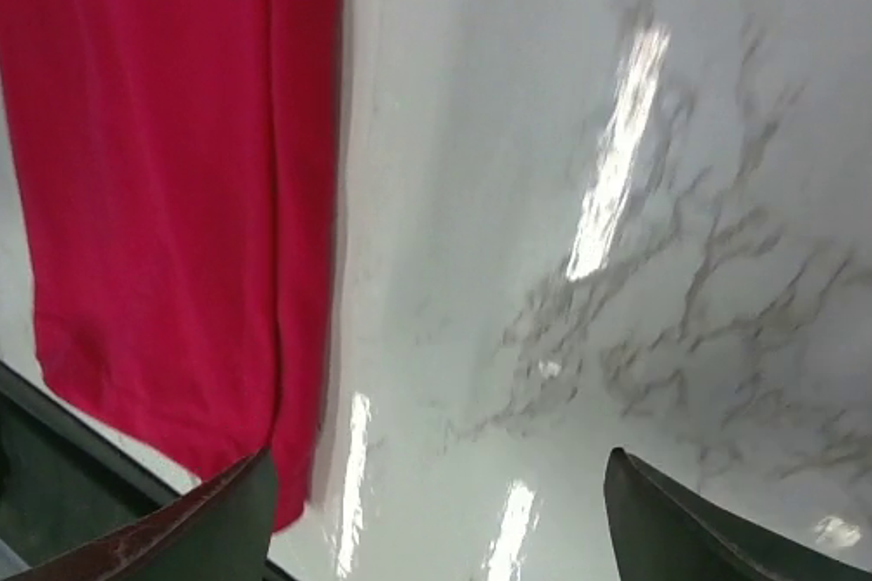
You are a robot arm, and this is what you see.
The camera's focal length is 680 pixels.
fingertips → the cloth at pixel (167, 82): 5.7 in
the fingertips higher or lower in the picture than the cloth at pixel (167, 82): lower
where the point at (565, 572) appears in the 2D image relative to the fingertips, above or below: below
